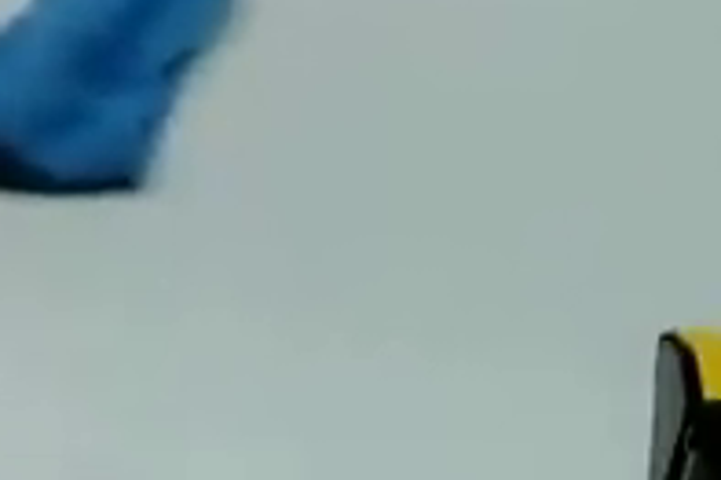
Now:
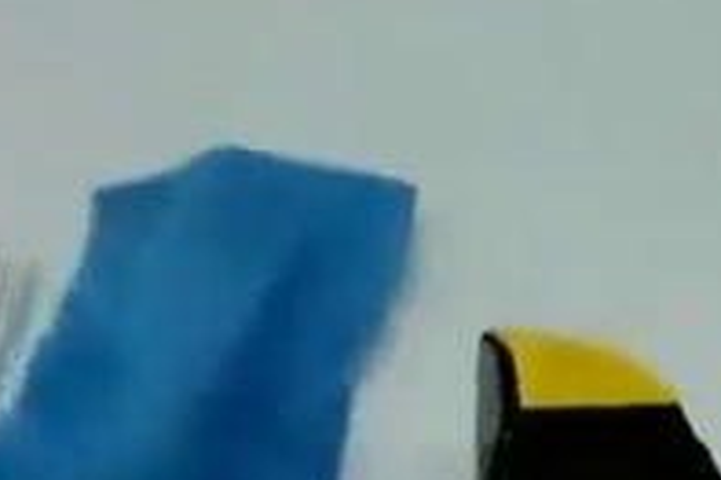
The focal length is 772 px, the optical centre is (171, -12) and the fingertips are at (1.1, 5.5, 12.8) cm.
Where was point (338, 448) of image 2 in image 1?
[164, 110]
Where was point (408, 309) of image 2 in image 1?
[232, 46]
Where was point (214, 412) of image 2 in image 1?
[83, 55]
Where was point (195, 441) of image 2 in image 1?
[68, 68]
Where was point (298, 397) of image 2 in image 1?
[140, 64]
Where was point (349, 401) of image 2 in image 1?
[174, 79]
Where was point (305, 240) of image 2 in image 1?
out of view
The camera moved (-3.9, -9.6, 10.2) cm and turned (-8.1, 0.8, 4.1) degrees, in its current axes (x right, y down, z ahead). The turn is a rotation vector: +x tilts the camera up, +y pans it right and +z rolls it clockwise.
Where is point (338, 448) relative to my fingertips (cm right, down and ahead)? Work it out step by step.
In image 1: (164, 110)
Lens distortion: too large to triangulate
Depth by eye ≈ 14.0 cm
Right of the camera ≈ 3.5 cm
Down from the camera ≈ 9.8 cm
From the fingertips = (right, down, depth) - fingertips = (3.5, 9.8, 14.0) - (1.1, 5.5, 12.8) = (2.4, 4.3, 1.2) cm
If I closed now, would that point be between the fingertips? no
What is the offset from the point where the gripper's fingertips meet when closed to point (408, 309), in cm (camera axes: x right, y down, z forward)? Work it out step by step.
In image 1: (232, 46)
Lens distortion: too large to triangulate
Depth by eye ≈ 16.8 cm
Right of the camera ≈ 5.7 cm
Down from the camera ≈ 7.7 cm
From the fingertips = (right, down, depth) - fingertips = (5.7, 7.7, 16.8) - (1.1, 5.5, 12.8) = (4.6, 2.2, 4.0) cm
If I closed now, would that point be between the fingertips? no
